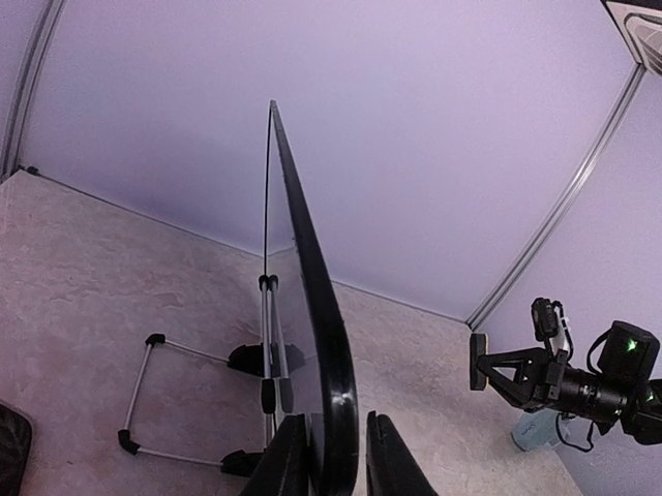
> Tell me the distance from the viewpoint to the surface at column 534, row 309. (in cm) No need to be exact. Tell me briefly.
It's roughly 43 cm from the lens.
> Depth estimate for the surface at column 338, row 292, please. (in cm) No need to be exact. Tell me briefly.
It's about 73 cm away.
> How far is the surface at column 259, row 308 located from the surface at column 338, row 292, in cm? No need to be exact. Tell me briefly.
roughly 22 cm
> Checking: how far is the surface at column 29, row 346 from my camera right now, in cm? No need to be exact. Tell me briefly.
About 27 cm from the camera.
